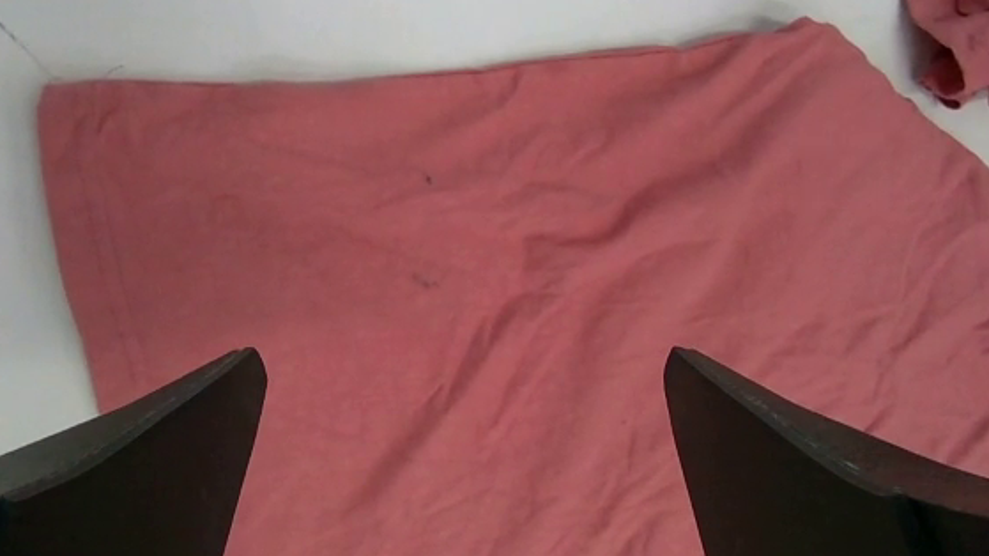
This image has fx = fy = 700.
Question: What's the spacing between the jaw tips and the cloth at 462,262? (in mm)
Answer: Approximately 170 mm

